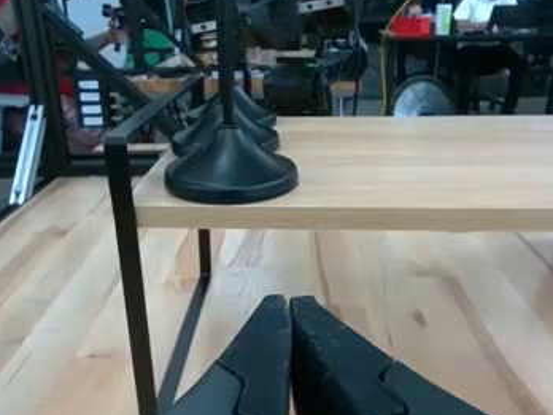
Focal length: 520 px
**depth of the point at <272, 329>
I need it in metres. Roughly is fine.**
0.09m.

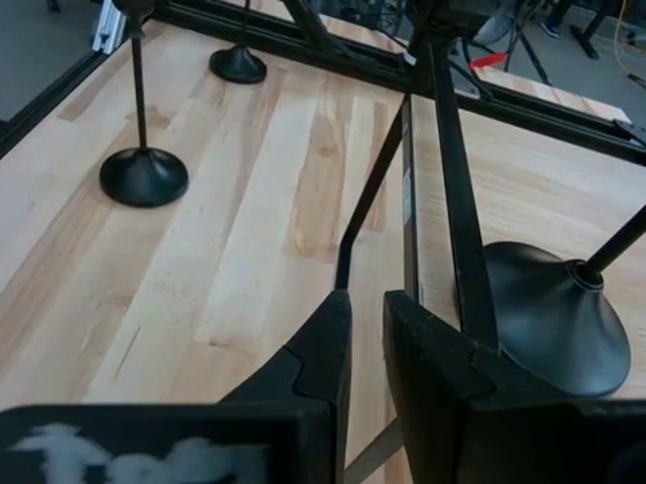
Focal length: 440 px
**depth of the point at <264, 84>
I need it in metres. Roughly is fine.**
0.52m.

